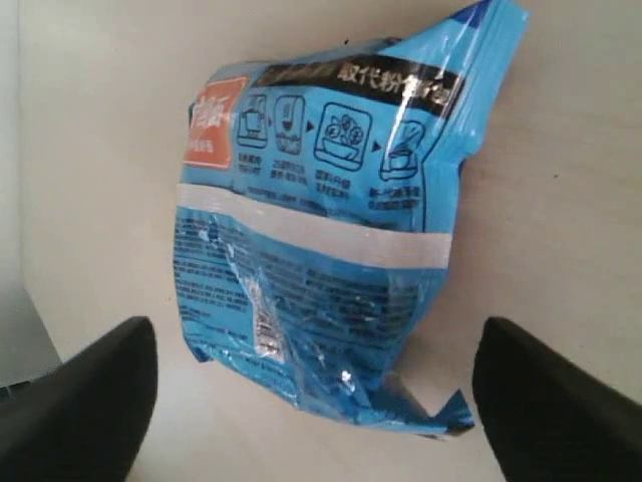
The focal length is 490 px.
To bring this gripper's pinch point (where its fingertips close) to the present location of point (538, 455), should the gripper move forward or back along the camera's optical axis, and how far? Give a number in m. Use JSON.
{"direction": "back", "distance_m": 0.029}

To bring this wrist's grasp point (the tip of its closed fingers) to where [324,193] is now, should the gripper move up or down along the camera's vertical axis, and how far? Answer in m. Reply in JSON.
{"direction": "up", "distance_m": 0.039}

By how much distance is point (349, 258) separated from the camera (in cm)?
13.4

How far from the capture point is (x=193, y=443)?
33.4 centimetres

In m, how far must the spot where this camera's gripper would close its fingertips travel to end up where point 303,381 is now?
0.041

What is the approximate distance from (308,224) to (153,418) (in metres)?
0.318

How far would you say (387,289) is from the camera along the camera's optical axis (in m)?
0.134

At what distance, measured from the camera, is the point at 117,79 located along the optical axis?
404mm

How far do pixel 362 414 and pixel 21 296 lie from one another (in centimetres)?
84.0

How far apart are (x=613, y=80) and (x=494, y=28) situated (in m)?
0.033

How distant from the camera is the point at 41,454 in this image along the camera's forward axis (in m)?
0.072

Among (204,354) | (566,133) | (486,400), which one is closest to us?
(486,400)

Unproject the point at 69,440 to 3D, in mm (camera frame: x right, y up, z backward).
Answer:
(-41, -36, -81)

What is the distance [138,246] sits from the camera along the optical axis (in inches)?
15.41

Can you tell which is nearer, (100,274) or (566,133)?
(566,133)

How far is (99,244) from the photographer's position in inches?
18.59

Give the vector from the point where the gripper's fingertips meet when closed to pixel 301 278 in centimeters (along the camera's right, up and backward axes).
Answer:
(-0.5, 1.5, -2.4)

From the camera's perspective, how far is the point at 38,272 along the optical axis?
70.4cm

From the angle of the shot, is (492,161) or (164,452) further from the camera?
(164,452)

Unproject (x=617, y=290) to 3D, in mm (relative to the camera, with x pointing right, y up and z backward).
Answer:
(76, -18, -126)

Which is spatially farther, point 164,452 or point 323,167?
point 164,452

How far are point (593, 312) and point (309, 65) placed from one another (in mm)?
105

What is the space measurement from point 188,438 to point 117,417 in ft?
0.886

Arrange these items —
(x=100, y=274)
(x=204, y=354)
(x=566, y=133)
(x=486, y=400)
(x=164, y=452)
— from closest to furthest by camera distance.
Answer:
(x=486, y=400) < (x=566, y=133) < (x=204, y=354) < (x=164, y=452) < (x=100, y=274)

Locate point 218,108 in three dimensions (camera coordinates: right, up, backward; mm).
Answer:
(-37, 41, -183)

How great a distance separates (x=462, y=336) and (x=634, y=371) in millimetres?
50

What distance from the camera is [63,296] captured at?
0.596 meters
